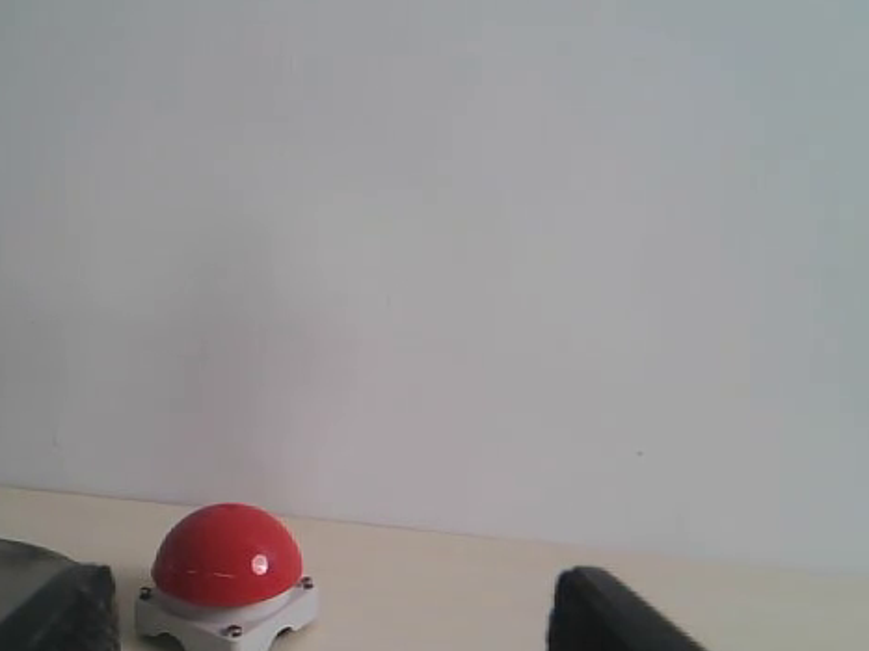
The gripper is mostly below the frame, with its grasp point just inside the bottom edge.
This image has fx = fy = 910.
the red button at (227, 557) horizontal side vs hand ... left
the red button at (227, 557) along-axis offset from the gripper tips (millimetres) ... 357
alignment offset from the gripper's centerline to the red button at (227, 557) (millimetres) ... left by 56, down by 206
